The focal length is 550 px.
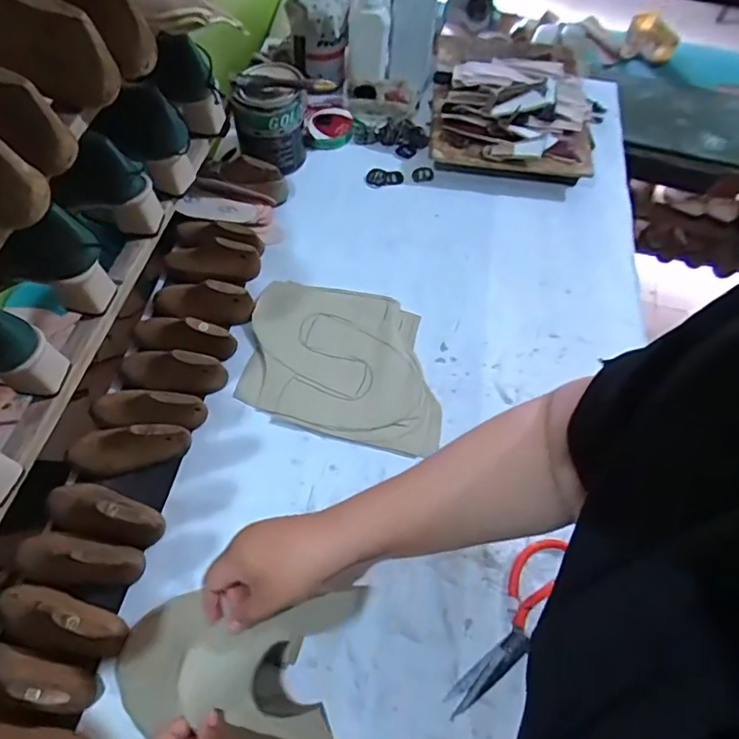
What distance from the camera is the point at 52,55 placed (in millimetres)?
444

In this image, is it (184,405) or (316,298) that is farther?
(316,298)

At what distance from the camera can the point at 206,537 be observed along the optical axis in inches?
23.54

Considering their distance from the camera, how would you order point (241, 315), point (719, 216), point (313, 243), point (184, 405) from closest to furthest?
point (184, 405) → point (241, 315) → point (313, 243) → point (719, 216)

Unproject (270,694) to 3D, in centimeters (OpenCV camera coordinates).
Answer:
(-9.7, 31.4, 52.6)

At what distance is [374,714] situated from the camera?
0.53 m

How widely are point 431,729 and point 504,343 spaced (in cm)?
46.8

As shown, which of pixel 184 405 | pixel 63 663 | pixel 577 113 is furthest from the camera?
pixel 577 113

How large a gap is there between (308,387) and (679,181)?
1093mm

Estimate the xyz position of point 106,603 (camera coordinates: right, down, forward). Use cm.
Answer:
(-27.4, 24.3, 55.6)

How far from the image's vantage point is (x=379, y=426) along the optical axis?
26.69 inches

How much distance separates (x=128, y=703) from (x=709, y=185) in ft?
4.86

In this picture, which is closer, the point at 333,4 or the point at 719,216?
the point at 333,4

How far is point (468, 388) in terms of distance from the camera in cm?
72.1

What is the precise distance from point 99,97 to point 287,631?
51.7 centimetres

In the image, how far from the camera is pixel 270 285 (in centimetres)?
75.6

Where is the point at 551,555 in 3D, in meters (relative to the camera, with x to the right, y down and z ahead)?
(0.201, 0.207, 0.620)

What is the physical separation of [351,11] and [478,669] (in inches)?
38.30

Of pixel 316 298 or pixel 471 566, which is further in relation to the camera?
pixel 316 298

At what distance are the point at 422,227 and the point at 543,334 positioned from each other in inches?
10.05

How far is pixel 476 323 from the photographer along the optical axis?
2.544 feet

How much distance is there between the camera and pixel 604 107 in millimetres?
1014

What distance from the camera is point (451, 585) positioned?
0.60 meters
